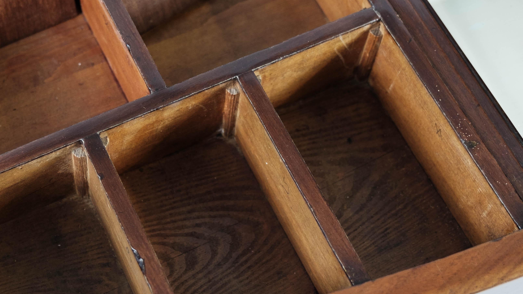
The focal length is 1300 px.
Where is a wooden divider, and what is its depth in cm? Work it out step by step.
Pixel: (294, 193)
Opposite edges: (240, 76), (343, 288)
Size in pixels = sqrt((343 - 240)^2 + (288 - 76)^2) = 236 px
Actual size: about 11.6 cm
Distance = focal length * actual size / size in pixels = 1300 * 11.6 / 236 = 63.9 cm
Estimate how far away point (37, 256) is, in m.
0.661
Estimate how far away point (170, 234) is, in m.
0.672
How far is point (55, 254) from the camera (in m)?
0.662
